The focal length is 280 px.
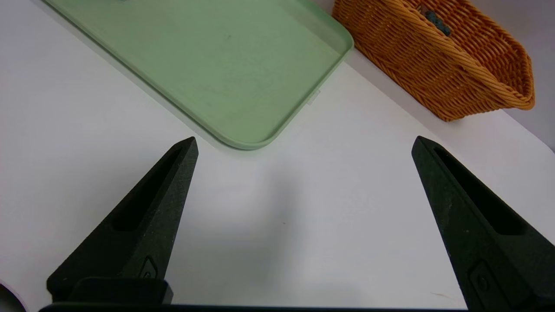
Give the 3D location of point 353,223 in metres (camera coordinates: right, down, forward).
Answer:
(0.064, 0.057, 0.244)

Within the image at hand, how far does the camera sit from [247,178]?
0.224 m

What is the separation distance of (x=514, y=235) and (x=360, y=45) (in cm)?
36.8

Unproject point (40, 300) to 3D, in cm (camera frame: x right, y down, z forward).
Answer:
(-12.2, 7.3, 14.2)

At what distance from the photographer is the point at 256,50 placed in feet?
0.994

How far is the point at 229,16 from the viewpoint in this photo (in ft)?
1.024

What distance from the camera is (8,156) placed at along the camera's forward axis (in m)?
0.167

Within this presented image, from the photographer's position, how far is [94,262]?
0.062 meters

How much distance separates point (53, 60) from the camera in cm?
20.8

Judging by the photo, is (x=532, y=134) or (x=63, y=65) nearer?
(x=63, y=65)

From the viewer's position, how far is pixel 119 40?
0.238m

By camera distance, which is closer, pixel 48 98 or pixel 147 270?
pixel 147 270

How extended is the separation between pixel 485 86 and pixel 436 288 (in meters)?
0.225

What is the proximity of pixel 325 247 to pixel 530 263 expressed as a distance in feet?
0.548

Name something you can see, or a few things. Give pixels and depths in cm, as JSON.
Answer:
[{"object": "orange basket", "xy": [434, 77], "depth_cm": 35.2}]

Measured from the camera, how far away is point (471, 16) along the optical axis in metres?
0.426

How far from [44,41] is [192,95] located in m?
0.114

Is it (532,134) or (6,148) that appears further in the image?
(532,134)
